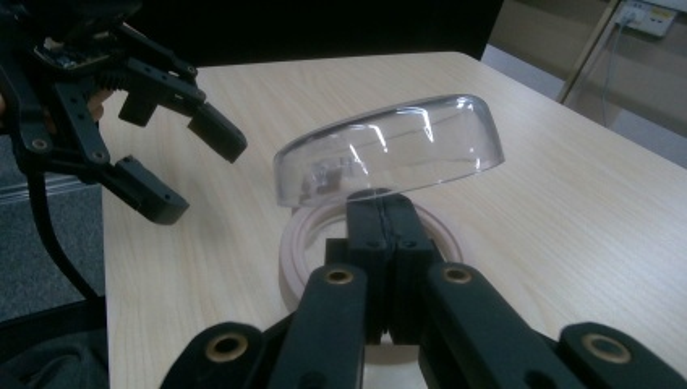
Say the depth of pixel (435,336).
Looks like 6.9 cm.
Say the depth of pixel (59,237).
Looks like 98.7 cm.
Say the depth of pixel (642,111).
Looks like 144.5 cm.
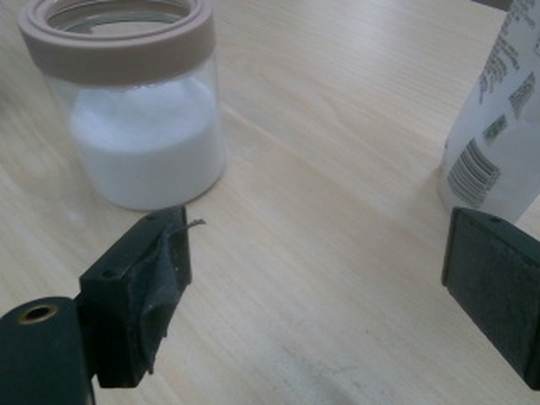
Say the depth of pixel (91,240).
Looks like 19.0 cm.
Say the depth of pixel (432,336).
Looks like 15.7 cm.
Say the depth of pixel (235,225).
Looks like 19.8 cm.
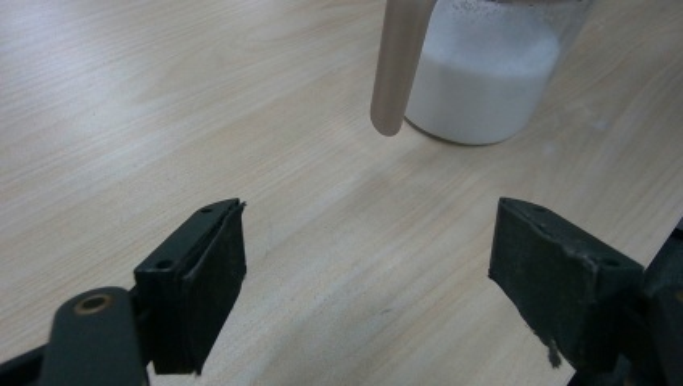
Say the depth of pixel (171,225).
Looks like 15.7 cm.
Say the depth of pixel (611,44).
Looks like 25.4 cm.
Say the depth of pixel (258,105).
Looks like 20.6 cm.
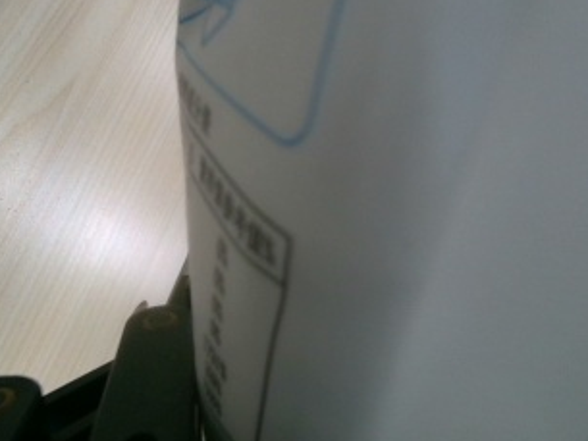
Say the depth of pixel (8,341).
Looks like 20.1 cm.
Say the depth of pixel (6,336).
Looks like 19.8 cm.
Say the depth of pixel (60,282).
Looks like 23.1 cm.
